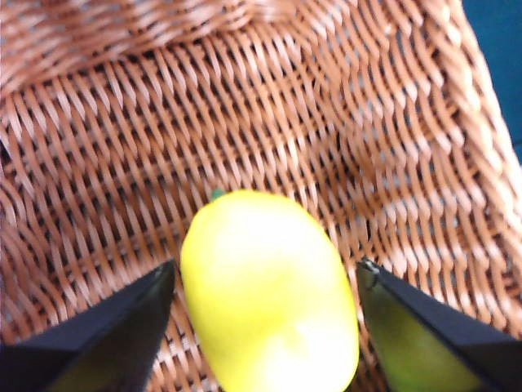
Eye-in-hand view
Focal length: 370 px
* **the brown wicker basket at (x=244, y=122) L-R distance from jaws (mm; positive means right):** -11
* **forward reach from the jaw tips to the brown wicker basket at (x=244, y=122) (mm):** 66
* **tool tip to the yellow lemon at (x=269, y=295) (mm):** 12
